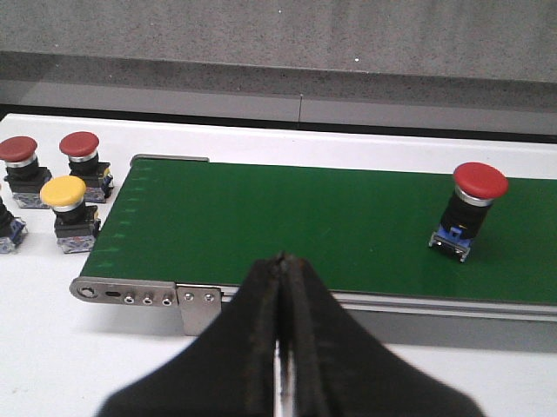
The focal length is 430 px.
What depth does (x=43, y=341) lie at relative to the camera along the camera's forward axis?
0.36 metres

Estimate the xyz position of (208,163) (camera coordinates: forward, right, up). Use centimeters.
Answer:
(43.5, -7.2, 2.6)

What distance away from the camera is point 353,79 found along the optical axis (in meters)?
0.55

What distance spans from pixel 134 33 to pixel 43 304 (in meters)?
0.38

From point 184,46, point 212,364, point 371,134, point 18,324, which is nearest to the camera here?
point 212,364

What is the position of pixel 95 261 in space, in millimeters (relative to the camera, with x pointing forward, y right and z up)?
(340, -145, -58)

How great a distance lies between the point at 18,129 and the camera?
57.9cm

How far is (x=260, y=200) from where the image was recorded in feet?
1.31

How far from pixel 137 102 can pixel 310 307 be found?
0.56 m

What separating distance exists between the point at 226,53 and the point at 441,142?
0.32 meters

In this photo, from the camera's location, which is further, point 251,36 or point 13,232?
point 251,36

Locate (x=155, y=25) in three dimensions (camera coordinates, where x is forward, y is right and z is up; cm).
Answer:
(61.4, -17.7, 23.4)

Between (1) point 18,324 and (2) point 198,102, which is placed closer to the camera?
(1) point 18,324

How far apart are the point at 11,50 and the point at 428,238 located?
0.54 m

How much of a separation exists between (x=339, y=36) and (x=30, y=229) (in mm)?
463

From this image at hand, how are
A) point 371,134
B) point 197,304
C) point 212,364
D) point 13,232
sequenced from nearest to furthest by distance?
point 212,364 < point 197,304 < point 13,232 < point 371,134

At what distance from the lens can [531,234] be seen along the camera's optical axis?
14.86 inches

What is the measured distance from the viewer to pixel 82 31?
0.59m

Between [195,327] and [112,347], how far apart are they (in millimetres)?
70

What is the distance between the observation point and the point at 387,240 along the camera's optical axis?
1.206 ft

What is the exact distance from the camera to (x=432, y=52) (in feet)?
1.92

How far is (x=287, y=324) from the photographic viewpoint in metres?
0.10
